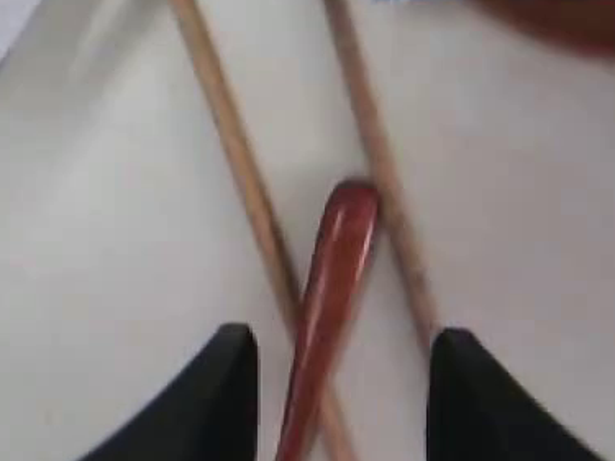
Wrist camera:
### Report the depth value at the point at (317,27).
22.5 cm

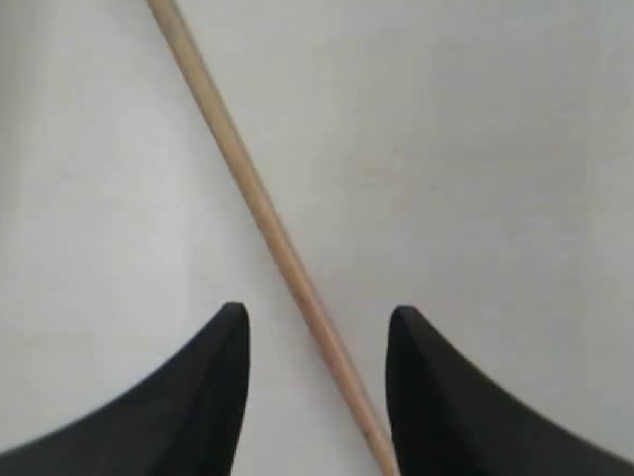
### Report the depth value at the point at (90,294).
19.1 cm

